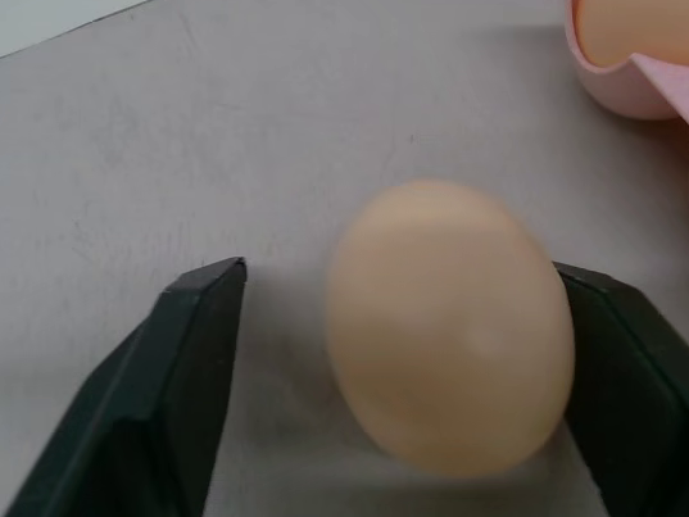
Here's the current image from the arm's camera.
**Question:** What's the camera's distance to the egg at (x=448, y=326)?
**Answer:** 0.073 m.

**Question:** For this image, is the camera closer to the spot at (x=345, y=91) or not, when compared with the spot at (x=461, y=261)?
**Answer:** No.

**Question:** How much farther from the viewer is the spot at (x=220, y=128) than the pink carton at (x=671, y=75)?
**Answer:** 0.034 m.

